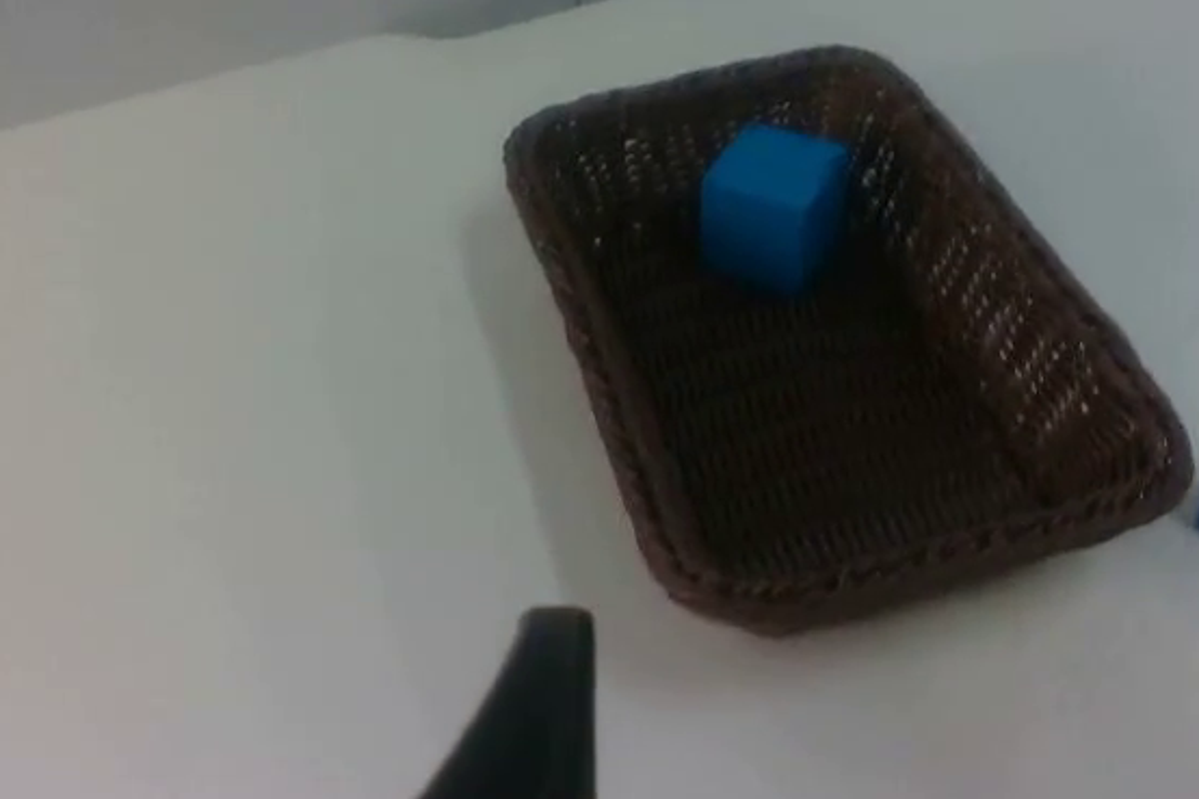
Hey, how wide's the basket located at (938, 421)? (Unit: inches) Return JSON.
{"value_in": 7.6}

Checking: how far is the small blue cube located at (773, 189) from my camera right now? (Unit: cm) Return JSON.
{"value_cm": 56.4}

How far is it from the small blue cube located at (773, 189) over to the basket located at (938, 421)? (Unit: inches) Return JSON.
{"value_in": 4.6}

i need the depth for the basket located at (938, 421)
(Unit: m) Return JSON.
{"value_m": 0.541}

